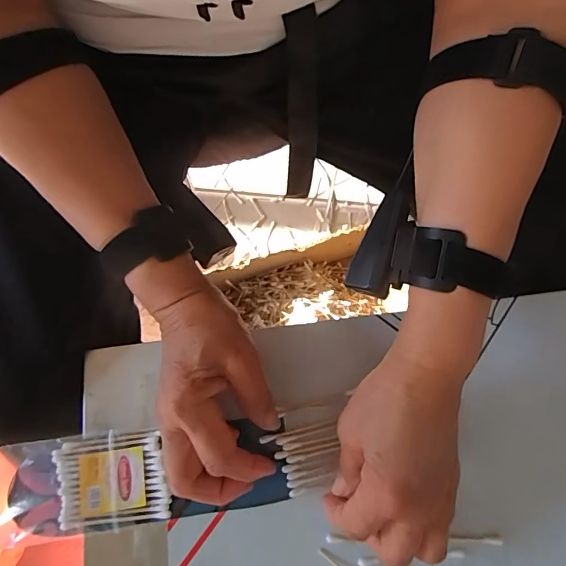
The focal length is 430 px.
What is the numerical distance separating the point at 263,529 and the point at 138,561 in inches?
3.43

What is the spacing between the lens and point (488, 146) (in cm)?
23.0

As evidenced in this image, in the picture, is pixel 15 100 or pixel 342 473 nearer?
pixel 15 100

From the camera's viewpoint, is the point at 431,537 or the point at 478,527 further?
the point at 478,527

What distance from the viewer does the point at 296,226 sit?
84.7cm

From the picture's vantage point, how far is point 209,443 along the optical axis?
251mm

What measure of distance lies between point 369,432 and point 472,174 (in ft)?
0.51

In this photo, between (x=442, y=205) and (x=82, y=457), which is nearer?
(x=442, y=205)

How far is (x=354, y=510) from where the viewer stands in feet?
0.83

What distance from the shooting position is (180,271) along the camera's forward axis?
279 millimetres

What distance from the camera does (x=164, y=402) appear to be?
0.26 meters

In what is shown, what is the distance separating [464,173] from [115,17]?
0.763 ft

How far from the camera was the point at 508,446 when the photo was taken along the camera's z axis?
0.33 metres

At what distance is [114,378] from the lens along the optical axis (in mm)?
332

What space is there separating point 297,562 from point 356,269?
0.663ft

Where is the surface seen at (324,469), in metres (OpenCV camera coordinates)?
(0.030, 0.133, 0.306)

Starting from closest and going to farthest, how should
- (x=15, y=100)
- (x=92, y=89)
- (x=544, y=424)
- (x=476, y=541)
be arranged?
1. (x=15, y=100)
2. (x=92, y=89)
3. (x=476, y=541)
4. (x=544, y=424)

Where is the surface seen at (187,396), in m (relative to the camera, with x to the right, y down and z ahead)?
(-0.055, 0.065, 0.249)

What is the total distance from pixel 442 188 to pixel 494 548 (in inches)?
9.87

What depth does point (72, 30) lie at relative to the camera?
0.27 m

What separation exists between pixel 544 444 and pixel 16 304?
401 mm

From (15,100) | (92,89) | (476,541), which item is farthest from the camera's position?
(476,541)

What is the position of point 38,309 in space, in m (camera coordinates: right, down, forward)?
(-0.173, 0.019, 0.308)
